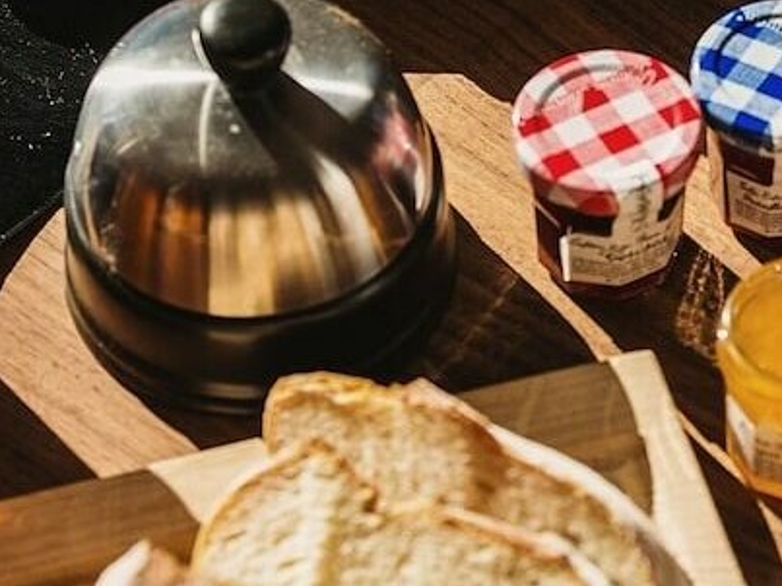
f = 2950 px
Input: Quick one: the stainless steel cloche at pixel x=251, y=200 nearer the lens than the surface at x=420, y=26? Answer yes or no.
Output: Yes
Input: What's the 3D distance the red gingham jar lid at pixel x=606, y=129 to the sliced bread at pixel x=488, y=486?
Output: That's roughly 96 mm.
Input: How far from the camera would you say the red gingham jar lid at pixel x=606, y=129 is?
Output: 680 mm, roughly.
Input: Looking at this photo, what's the depth of the sliced bread at pixel x=488, y=486?
Output: Estimated at 632 mm.
Input: Guess how far the surface at x=637, y=88 is from the lens.
Output: 689 mm.
Input: the camera and the surface at x=713, y=561 less than 1000 mm apart? Answer yes or no.
Output: Yes
Input: Tell me how far into the scene the surface at x=359, y=94 sits, measured from the camera.
Output: Looks like 653 mm.
